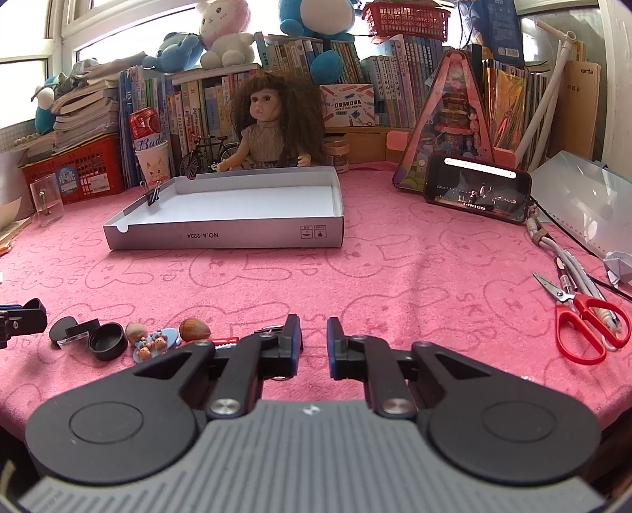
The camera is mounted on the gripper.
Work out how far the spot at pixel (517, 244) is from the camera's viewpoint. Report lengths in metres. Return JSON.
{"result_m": 0.302}

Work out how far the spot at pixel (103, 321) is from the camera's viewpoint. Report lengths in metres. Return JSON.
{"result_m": 0.207}

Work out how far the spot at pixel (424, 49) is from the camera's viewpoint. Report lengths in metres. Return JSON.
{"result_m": 0.537}

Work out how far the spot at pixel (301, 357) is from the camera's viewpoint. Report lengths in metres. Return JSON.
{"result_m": 0.185}

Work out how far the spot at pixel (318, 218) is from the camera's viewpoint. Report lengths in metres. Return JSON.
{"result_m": 0.296}

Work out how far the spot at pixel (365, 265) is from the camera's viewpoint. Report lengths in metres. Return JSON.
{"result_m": 0.282}

